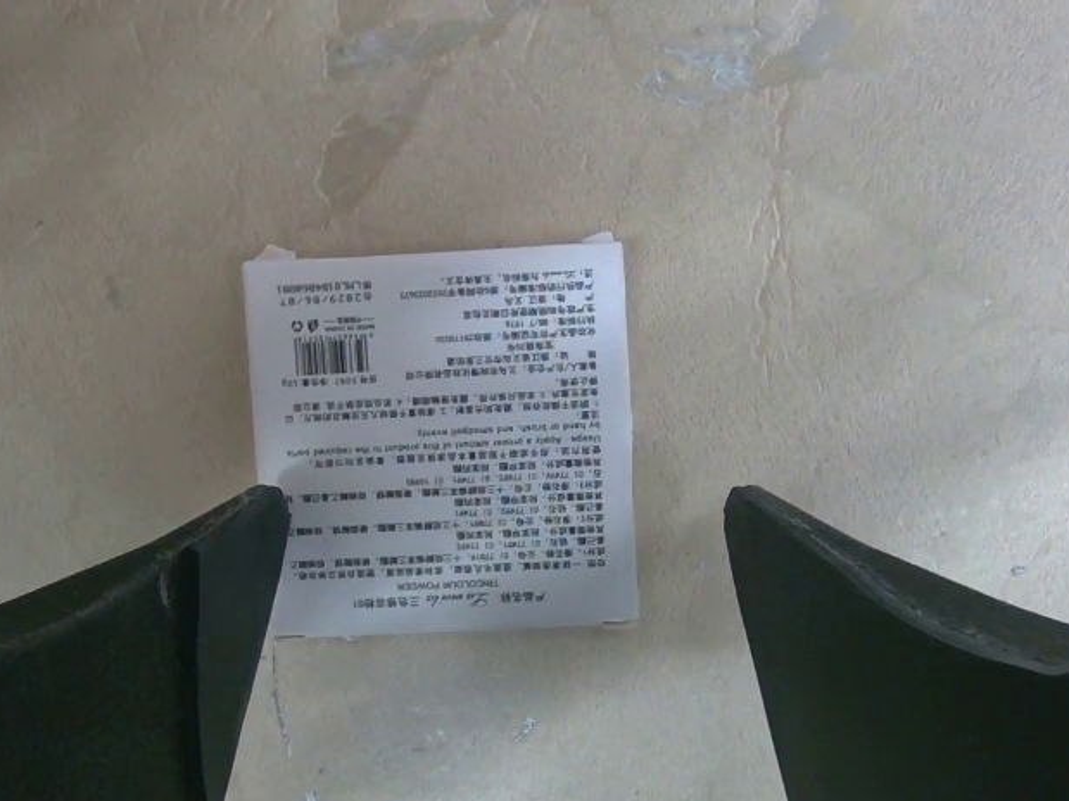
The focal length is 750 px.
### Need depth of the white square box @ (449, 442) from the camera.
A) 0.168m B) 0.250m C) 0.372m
A

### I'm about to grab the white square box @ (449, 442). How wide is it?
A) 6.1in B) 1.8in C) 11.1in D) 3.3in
D

